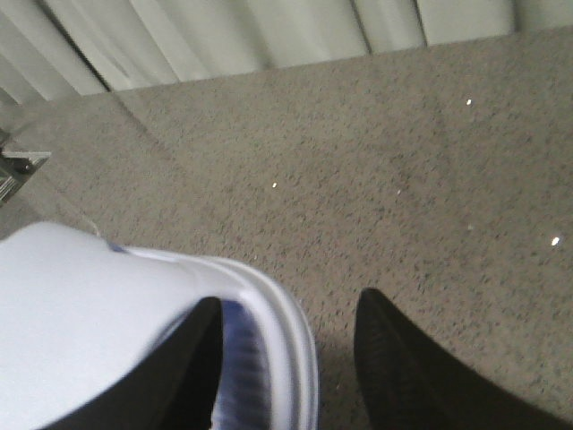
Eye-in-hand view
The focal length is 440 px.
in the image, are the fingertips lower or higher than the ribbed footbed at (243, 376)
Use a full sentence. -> In the image, the fingertips appear higher than the ribbed footbed at (243, 376).
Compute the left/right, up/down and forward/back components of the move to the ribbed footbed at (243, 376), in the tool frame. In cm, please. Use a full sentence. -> The gripper should go 1.4 cm to the left, 2.2 cm down and 0.6 cm forward.
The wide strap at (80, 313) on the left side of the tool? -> yes
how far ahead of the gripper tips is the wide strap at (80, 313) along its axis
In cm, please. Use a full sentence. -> The forward distance from the fingertips along the gripper's pointing direction to the wide strap at (80, 313) is 2.8 cm.
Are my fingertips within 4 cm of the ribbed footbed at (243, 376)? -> yes
